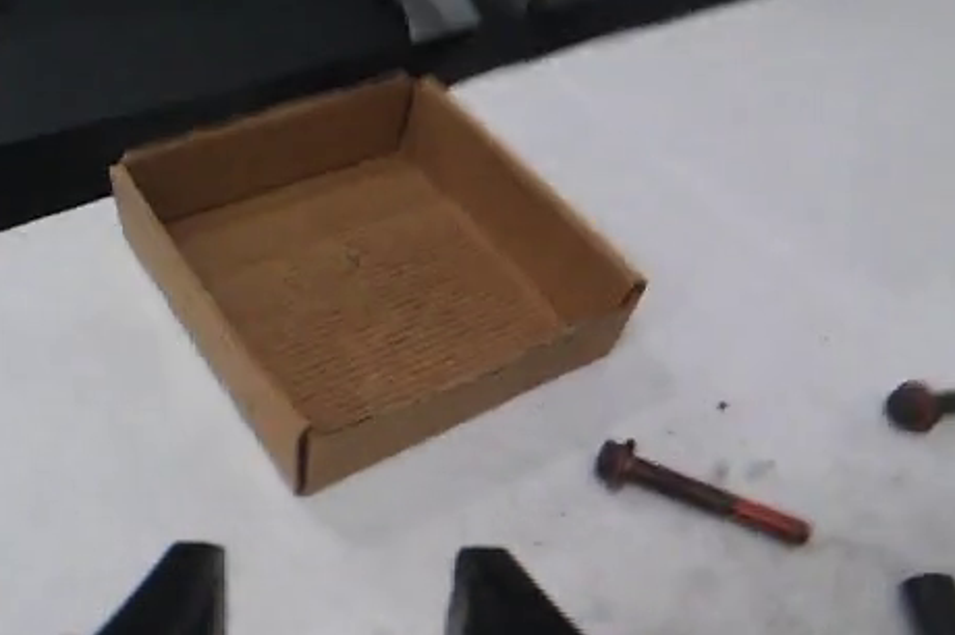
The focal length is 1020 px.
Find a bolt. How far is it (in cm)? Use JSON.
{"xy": [619, 467], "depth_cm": 36.5}
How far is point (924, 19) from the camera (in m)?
0.614
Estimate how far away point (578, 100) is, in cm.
53.0
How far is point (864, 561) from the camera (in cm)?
36.3
